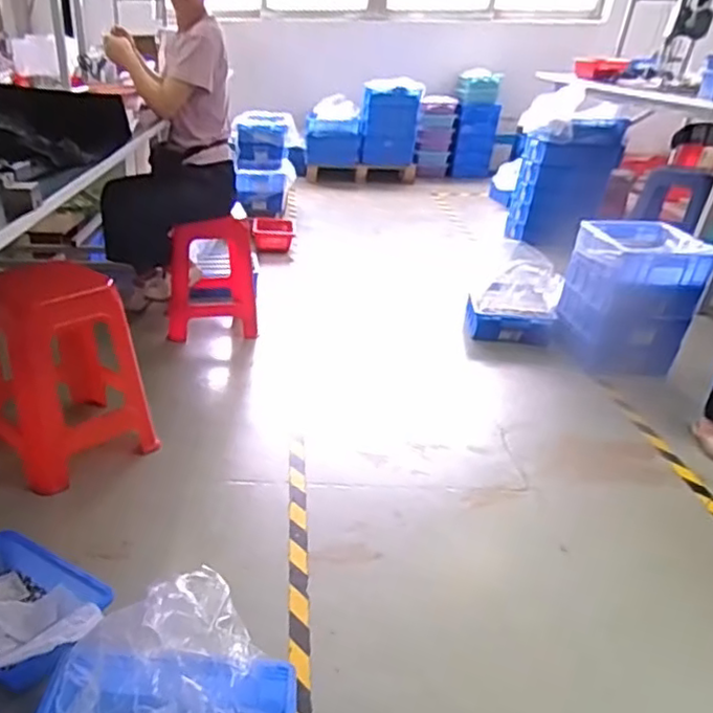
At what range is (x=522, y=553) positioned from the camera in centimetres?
152.1

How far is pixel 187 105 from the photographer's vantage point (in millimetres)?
2095

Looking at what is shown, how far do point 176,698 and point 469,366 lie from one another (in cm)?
202.1

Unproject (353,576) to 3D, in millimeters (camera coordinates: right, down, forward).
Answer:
(-8, 488, 1369)

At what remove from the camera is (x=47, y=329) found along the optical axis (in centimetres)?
139.9

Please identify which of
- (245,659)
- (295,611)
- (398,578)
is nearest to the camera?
(245,659)

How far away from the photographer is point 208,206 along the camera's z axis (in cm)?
228.2

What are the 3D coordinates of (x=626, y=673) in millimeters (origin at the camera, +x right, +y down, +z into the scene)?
(542, 649, 1302)

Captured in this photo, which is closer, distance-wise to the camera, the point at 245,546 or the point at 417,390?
the point at 245,546

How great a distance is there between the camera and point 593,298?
2.52m

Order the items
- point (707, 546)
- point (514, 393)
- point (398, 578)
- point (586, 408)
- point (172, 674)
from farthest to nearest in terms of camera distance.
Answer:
point (514, 393), point (586, 408), point (707, 546), point (398, 578), point (172, 674)

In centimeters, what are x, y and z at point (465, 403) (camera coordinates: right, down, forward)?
(39.1, 20.7, 257.4)

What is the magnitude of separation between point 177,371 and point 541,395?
127.6 cm

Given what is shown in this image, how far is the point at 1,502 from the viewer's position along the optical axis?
58.77 inches

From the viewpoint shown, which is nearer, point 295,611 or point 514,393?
point 295,611

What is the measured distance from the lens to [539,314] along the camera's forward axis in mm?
2712

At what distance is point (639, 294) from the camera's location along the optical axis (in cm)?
235.7

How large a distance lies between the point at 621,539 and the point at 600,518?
0.250 feet

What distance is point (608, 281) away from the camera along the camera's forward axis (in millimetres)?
2455

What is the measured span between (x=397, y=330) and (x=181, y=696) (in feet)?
7.17

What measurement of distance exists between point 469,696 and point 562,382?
1.37 m

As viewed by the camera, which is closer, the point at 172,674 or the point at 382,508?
the point at 172,674

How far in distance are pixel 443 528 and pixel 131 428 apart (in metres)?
0.85
